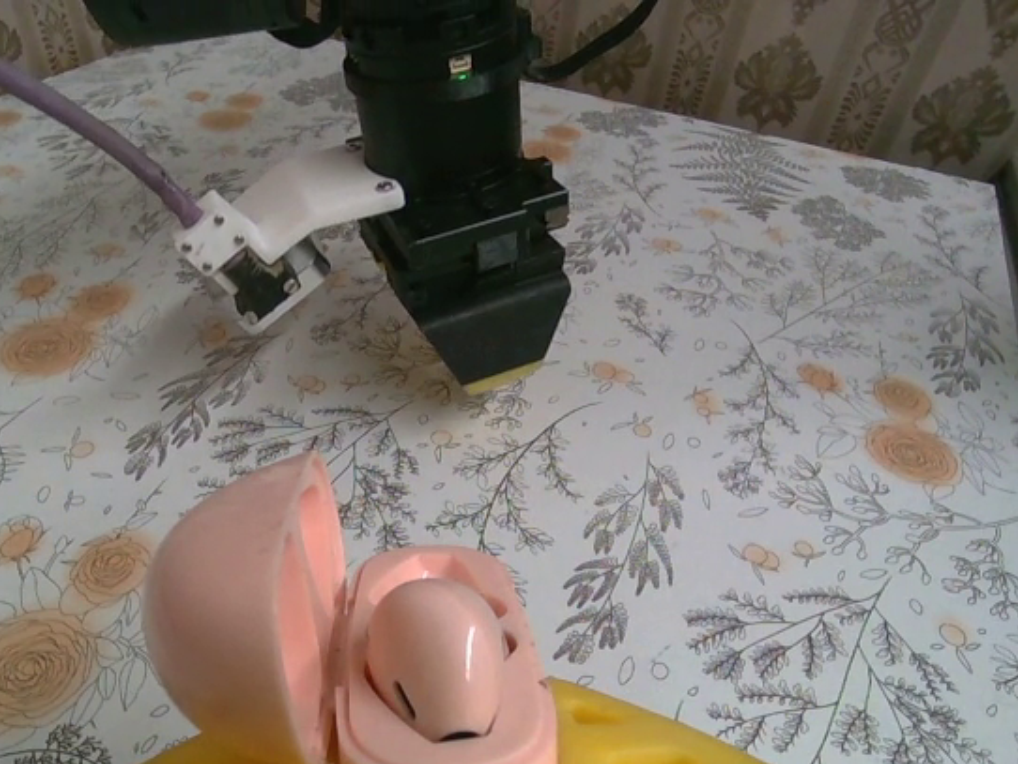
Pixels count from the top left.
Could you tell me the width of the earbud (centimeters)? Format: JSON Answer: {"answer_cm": 1.2}
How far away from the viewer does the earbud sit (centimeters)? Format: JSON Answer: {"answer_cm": 6.3}
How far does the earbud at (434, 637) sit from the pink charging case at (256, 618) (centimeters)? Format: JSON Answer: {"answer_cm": 1.6}
